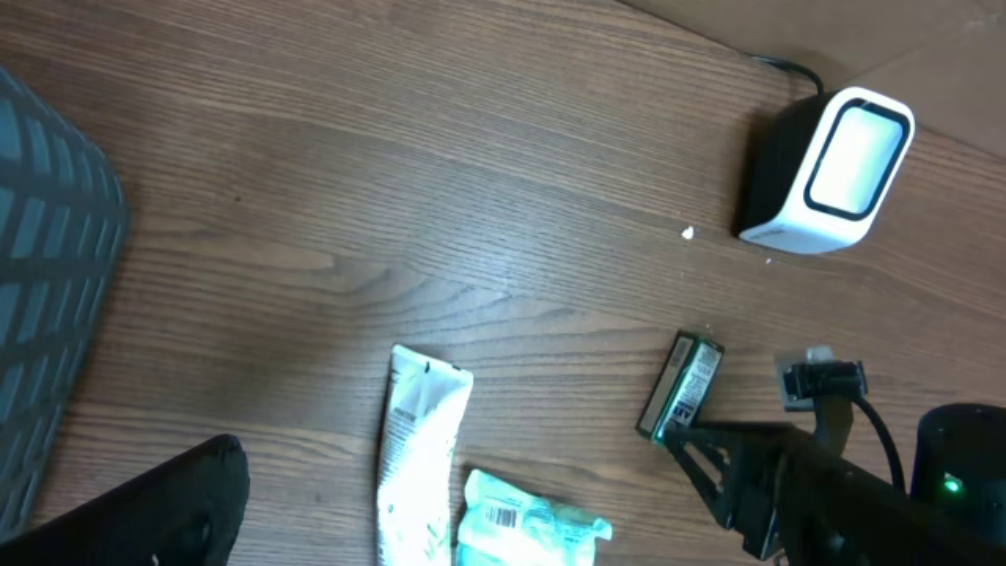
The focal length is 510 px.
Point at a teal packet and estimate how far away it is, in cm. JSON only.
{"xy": [528, 532], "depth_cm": 35.7}
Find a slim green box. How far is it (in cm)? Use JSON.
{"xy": [682, 387], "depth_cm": 41.2}
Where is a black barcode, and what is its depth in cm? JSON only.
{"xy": [500, 516], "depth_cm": 35.8}
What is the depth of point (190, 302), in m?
0.332
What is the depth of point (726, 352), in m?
0.453
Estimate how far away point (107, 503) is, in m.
0.066
